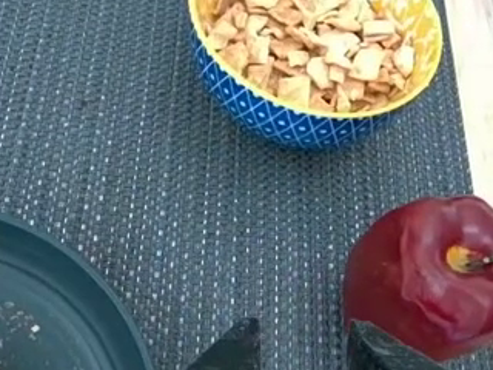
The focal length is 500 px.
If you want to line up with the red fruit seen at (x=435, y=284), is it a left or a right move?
To line up with the red fruit seen at (x=435, y=284), the gripper must shift right.
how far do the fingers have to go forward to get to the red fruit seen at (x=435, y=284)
Along where the gripper points, the separation between its tips and the red fruit seen at (x=435, y=284) is 2.5 in.
